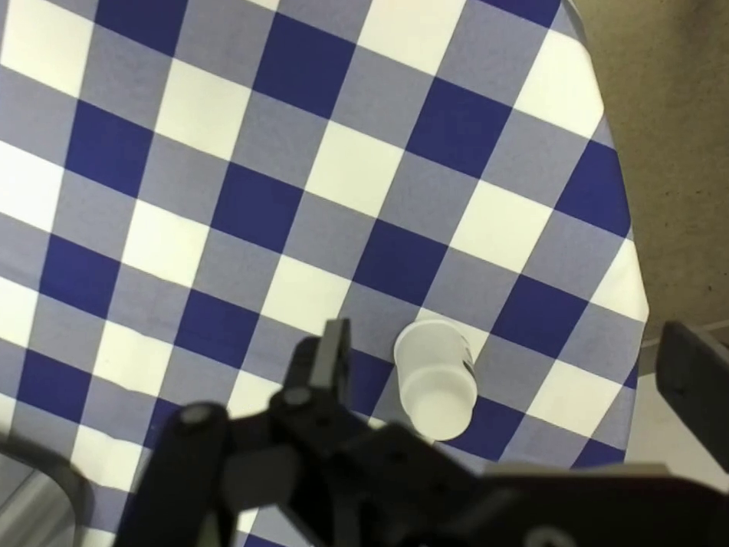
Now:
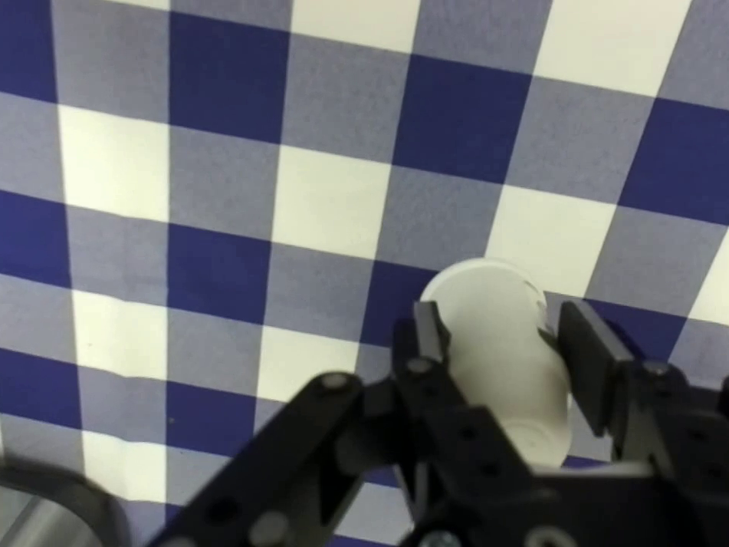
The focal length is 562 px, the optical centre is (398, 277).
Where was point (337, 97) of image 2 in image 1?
[325, 233]
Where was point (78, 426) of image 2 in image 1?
[77, 420]
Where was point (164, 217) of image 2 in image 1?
[189, 284]
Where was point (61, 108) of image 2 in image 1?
[138, 201]
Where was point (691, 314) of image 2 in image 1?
[528, 412]
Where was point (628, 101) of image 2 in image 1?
[503, 273]
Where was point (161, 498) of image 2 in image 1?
[126, 487]
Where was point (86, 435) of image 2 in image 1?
[81, 428]
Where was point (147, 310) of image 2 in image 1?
[158, 344]
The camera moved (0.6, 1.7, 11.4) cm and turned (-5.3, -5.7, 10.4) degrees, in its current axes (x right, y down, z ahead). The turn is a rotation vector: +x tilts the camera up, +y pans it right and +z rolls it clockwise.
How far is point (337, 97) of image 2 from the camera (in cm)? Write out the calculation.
In image 1: (325, 233)
Lens distortion: small
With the camera's turn undone = (325, 233) rotated by (5.3, 5.7, -10.4) degrees = (369, 190)
Parallax in y = 190 − 97 = 93 px
Pixels from centre = 190 − 277 = -87 px
Depth = (focal length × move down − pixels from centre × move ahead) / parallax = (562 × 1.7 − (-87) × 11.4) / 93 = (955.4 − (-991.8)) / 93 = 1947.2 / 93 = 20.9 cm
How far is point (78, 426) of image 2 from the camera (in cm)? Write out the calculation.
In image 1: (77, 420)
Lens distortion: small
With the camera's turn undone = (77, 420) rotated by (5.3, 5.7, -10.4) degrees = (177, 407)
Parallax in x = 177 − 78 = 99 px
Pixels from centre = 177 − 398 = -221 px
Depth = (focal length × move right − pixels from centre × move ahead) / parallax = (562 × 0.6 − (-221) × 11.4) / 99 = (337.2 − (-2519.4)) / 99 = 2856.6 / 99 = 28.9 cm
